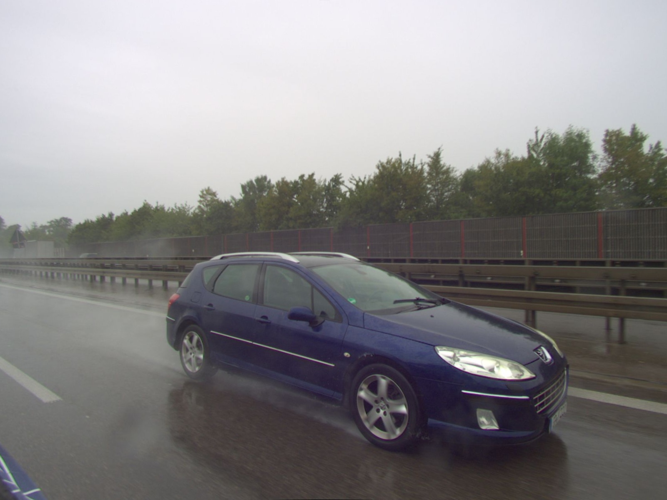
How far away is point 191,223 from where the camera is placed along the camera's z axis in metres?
56.3

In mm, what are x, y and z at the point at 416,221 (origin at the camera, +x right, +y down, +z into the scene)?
(6513, -2163, 32704)

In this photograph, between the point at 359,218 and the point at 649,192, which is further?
the point at 359,218

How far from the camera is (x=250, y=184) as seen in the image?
153ft

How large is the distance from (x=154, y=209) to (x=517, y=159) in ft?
177

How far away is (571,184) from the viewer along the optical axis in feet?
83.3

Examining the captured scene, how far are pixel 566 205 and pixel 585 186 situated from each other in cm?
193

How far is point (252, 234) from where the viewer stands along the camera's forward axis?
4358 centimetres

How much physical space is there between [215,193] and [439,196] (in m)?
34.7

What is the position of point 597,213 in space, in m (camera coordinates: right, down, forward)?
(14.72, -2.00, 23.42)

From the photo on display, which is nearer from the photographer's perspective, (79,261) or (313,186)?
(79,261)

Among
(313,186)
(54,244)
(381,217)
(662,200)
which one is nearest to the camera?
(662,200)

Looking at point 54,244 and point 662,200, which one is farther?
point 54,244

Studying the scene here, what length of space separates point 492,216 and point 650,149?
10.0 m

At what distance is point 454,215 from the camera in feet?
98.3

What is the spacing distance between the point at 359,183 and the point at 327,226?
6840 millimetres

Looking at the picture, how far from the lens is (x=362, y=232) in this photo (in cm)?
3430

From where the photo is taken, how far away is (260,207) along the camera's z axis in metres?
45.0

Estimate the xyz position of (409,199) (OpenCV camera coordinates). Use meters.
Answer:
(6.06, -3.88, 33.21)

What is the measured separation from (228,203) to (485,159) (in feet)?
101

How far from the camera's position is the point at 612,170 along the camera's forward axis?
24.9 metres

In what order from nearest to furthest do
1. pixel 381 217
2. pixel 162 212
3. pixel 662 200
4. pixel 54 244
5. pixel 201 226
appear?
pixel 662 200
pixel 381 217
pixel 201 226
pixel 162 212
pixel 54 244

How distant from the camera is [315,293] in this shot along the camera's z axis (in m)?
5.87
